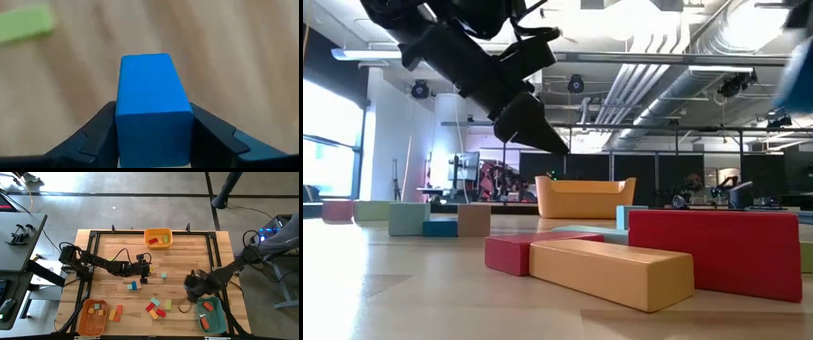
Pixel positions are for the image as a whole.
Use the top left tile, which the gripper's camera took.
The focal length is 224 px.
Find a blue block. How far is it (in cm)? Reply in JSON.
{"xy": [153, 109], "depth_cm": 8.2}
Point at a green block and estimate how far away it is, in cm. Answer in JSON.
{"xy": [20, 23], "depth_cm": 23.7}
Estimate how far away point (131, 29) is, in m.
0.26
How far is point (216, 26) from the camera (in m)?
0.27
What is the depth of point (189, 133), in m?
0.09
